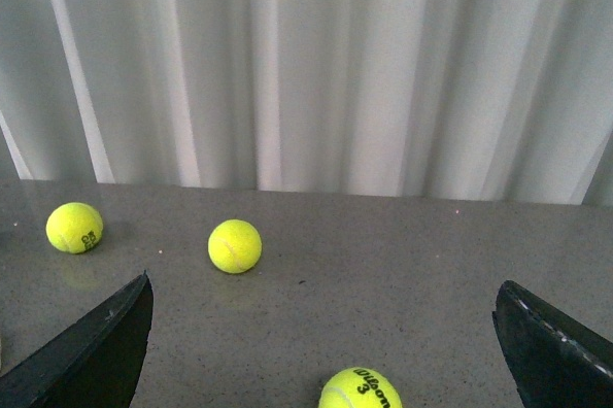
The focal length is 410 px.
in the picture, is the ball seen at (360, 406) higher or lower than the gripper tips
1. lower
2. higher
1.
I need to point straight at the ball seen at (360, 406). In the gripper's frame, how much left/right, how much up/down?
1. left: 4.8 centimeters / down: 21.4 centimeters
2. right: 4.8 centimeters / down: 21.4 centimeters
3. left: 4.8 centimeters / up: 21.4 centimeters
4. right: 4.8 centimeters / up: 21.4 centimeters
2.
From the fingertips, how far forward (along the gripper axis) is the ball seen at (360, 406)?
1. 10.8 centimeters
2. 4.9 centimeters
1.
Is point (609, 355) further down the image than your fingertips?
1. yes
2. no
1.
